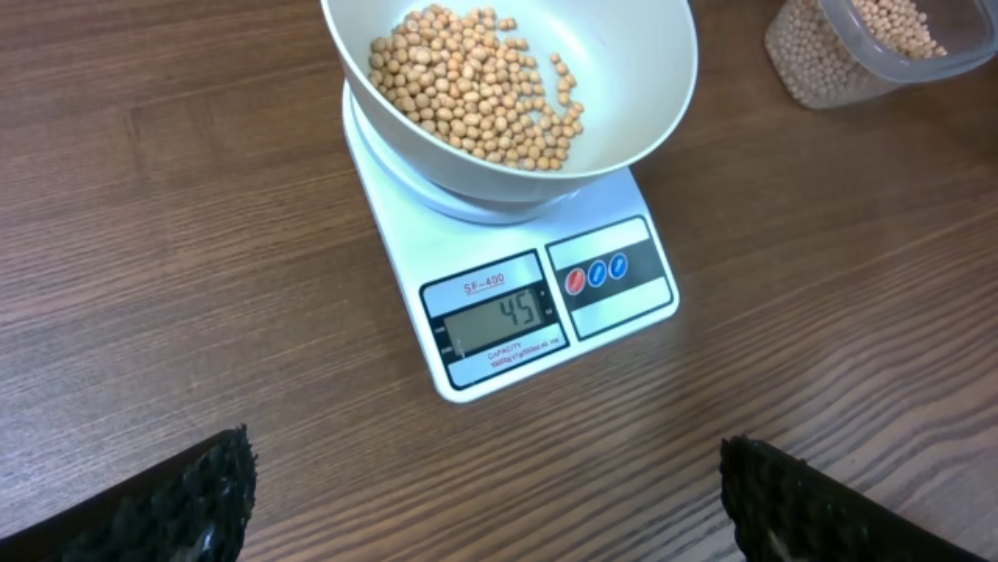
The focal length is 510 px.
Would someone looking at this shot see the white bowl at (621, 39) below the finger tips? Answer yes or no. No.
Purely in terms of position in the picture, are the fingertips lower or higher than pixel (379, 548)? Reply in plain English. The fingertips are higher in the picture.
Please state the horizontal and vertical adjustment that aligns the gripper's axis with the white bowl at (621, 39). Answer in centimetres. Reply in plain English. To center the white bowl at (621, 39) on the tool axis, the gripper moves 6.4 centimetres to the right and 7.0 centimetres up.
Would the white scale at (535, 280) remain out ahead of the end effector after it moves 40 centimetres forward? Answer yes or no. No.
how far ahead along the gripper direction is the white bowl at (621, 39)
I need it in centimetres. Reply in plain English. The forward distance from the fingertips along the gripper's axis to the white bowl at (621, 39) is 22.6 centimetres.
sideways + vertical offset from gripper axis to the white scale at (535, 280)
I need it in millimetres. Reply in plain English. Aligning the claw with the white scale at (535, 280) in gripper coordinates takes 19 millimetres to the right and 44 millimetres down.
